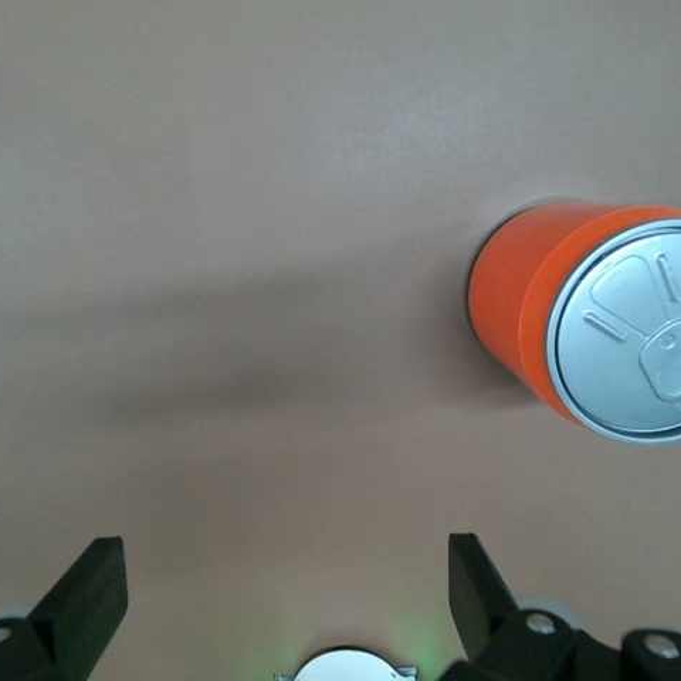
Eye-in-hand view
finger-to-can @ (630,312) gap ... 32 cm
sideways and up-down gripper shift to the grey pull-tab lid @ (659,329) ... Right by 25 cm / up by 4 cm
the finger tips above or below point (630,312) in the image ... Below
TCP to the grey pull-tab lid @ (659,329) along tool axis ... 22 cm
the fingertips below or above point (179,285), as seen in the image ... Below
